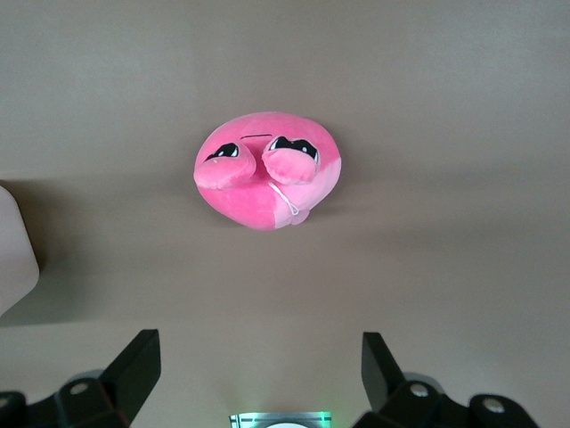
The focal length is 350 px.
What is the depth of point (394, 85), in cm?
47.4
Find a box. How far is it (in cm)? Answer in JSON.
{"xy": [13, 244], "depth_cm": 51.2}
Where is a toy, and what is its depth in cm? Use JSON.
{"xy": [267, 179], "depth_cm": 35.7}
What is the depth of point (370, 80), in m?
0.473
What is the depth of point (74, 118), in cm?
50.0
